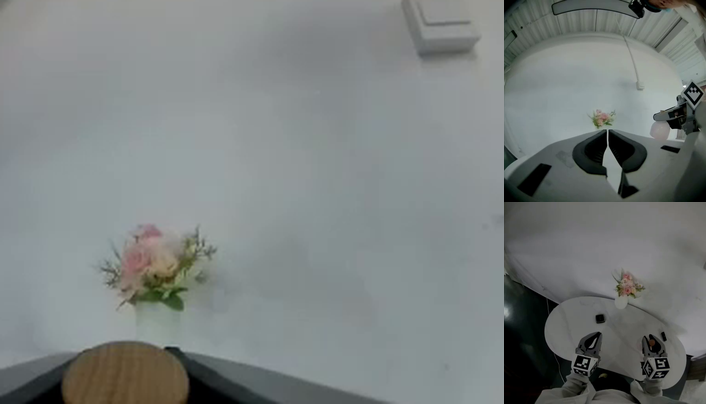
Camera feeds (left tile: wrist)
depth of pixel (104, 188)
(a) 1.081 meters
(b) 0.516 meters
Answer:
(b)
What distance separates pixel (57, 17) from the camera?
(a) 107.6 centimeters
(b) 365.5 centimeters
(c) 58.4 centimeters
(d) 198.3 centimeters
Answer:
(c)
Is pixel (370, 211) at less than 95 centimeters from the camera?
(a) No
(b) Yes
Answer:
(b)
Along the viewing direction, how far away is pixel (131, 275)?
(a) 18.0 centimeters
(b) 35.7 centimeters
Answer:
(b)
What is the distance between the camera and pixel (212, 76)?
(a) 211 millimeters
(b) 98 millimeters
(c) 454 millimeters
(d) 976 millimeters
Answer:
(c)
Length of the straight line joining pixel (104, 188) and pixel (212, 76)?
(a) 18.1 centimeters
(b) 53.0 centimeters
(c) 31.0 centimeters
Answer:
(c)
